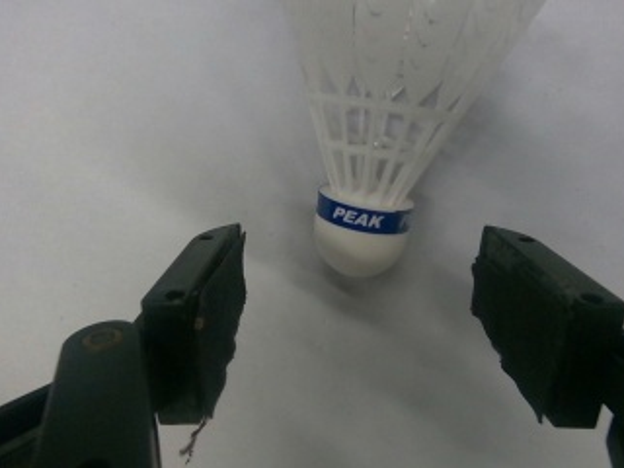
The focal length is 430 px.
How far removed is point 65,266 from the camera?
0.133 metres

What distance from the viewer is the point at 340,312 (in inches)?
5.16

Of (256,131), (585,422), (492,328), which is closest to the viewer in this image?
(585,422)

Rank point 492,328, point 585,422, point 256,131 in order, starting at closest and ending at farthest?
1. point 585,422
2. point 492,328
3. point 256,131

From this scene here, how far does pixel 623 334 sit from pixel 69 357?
3.29 inches

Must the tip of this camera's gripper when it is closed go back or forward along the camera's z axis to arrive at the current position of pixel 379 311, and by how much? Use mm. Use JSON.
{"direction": "forward", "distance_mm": 18}

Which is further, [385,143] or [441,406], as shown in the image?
[441,406]

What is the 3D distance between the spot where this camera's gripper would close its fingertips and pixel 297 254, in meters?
0.023

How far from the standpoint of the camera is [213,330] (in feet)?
0.249

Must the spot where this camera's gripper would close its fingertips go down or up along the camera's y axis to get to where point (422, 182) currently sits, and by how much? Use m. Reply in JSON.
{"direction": "up", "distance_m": 0.022}

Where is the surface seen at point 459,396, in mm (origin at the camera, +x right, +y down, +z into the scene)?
(46, 51, 132)

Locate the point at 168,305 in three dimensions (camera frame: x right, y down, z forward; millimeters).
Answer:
(-22, 11, 65)

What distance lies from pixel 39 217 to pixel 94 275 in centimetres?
2.5

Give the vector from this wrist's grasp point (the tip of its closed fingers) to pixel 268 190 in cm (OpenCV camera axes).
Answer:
(-2.3, -2.0, 1.6)

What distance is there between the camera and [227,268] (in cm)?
8.6

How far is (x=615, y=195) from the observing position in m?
0.125

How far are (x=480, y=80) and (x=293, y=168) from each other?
58mm

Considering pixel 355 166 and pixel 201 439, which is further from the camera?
pixel 201 439

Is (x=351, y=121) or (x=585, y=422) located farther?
(x=351, y=121)

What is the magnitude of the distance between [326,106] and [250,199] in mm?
45

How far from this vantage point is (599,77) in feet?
0.401

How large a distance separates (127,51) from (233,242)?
7.6 centimetres

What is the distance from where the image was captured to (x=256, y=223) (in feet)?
0.426

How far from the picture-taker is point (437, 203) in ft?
0.417

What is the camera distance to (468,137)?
0.411 ft

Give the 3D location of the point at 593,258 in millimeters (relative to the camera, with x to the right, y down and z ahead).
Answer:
(85, 7, 127)

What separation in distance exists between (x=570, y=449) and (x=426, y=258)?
7.7 centimetres
